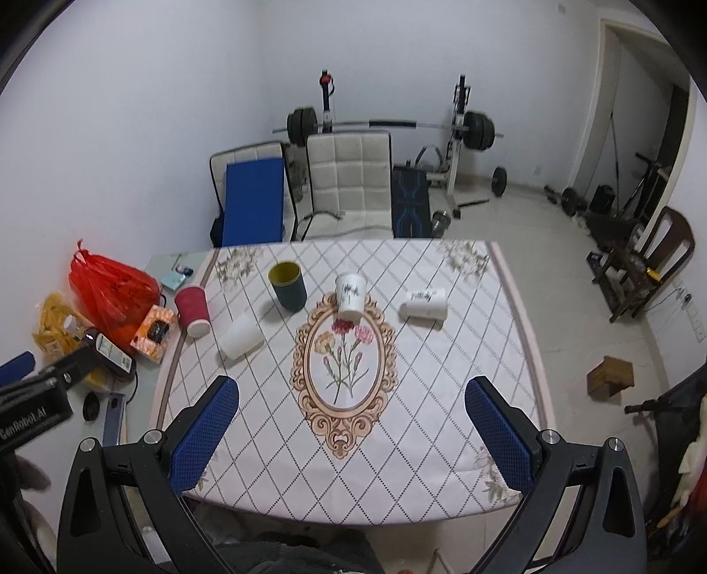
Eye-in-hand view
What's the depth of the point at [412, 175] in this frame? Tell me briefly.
The z-distance from the camera to the point at [412, 175] is 210.9 centimetres.
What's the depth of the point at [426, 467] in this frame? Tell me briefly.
The z-distance from the camera to the point at [426, 467] is 43.7 centimetres.
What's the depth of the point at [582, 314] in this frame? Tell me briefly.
The z-distance from the camera to the point at [582, 314] is 149.9 centimetres.
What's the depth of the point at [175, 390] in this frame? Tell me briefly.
The z-distance from the camera to the point at [175, 390] is 54.4 centimetres.
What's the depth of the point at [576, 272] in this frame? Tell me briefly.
The z-distance from the camera to the point at [576, 272] is 175.2 centimetres.
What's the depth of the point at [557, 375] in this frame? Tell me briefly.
The z-distance from the camera to the point at [557, 375] is 124.8 centimetres.
